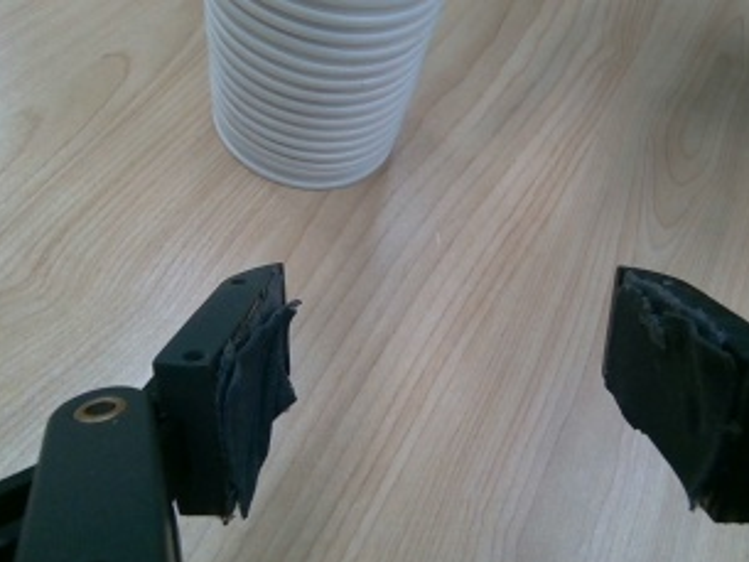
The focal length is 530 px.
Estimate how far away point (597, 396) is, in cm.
18.5
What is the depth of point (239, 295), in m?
0.090
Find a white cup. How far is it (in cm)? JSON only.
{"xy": [313, 60], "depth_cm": 14.8}
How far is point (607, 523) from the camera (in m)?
0.165
